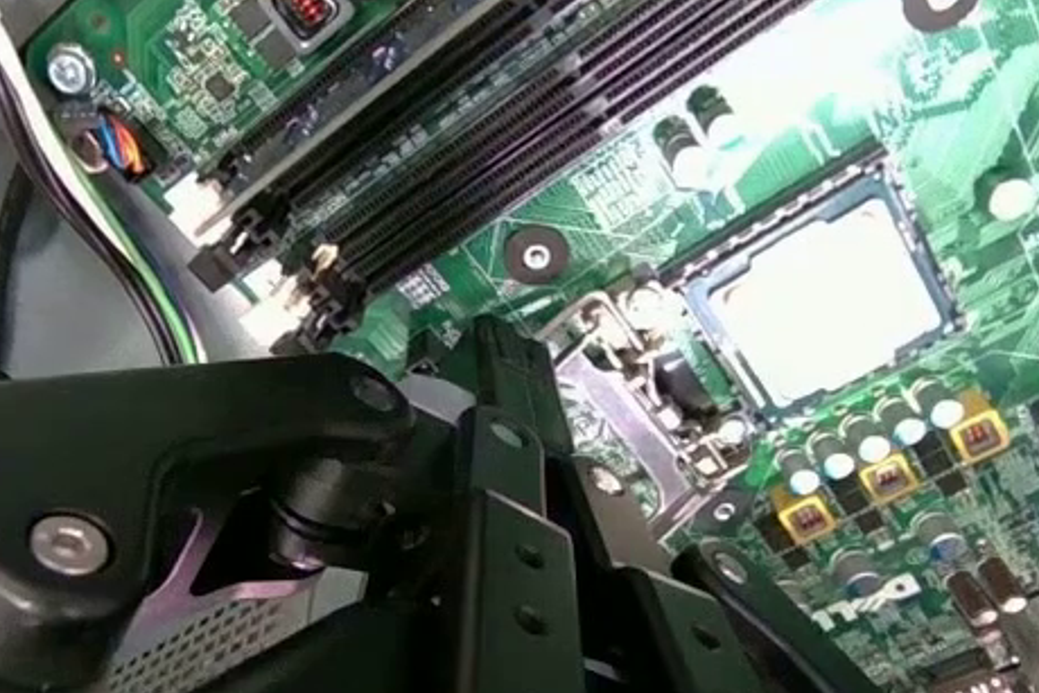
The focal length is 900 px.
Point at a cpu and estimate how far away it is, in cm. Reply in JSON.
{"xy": [832, 301], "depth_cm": 16.1}
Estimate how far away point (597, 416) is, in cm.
18.1
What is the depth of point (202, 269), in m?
0.147
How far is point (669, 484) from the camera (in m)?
0.186
